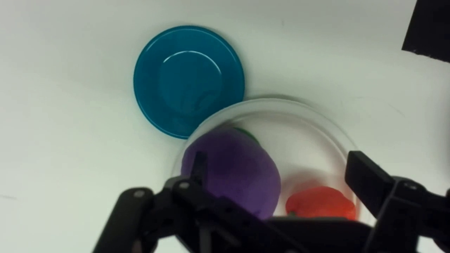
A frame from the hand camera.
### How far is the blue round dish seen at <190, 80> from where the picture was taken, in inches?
Depth: 9.2 inches.

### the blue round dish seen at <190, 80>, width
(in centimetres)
It's about 9.9 centimetres across.

